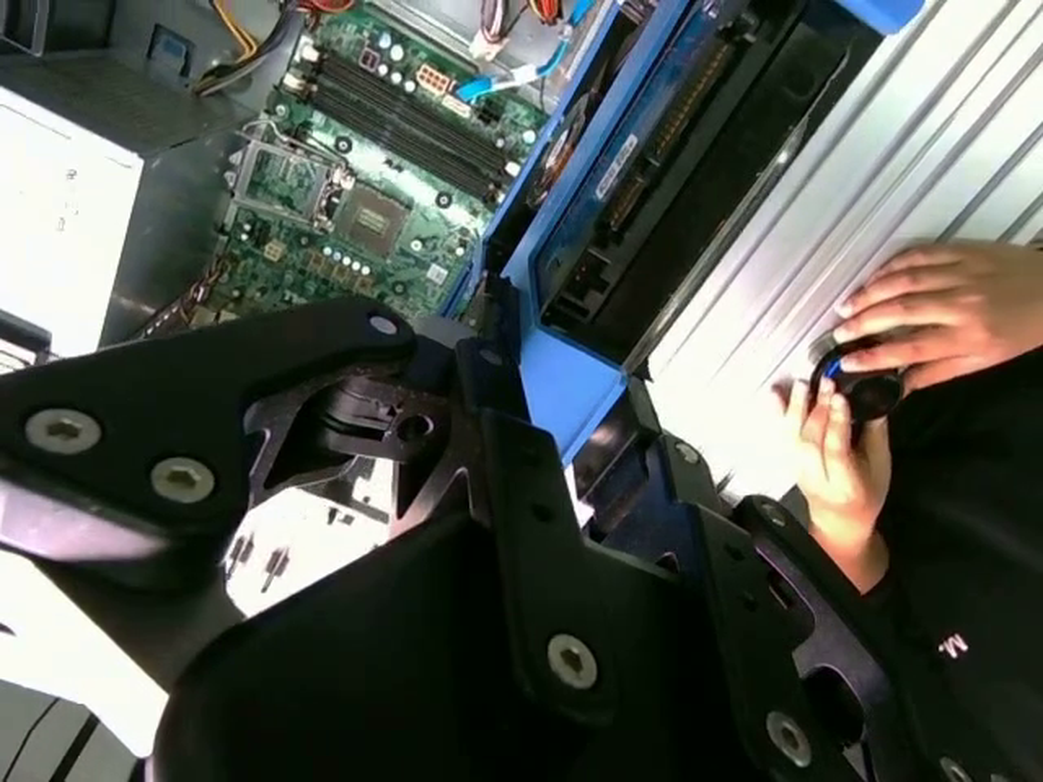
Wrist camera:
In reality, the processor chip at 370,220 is 4.1 cm wide.
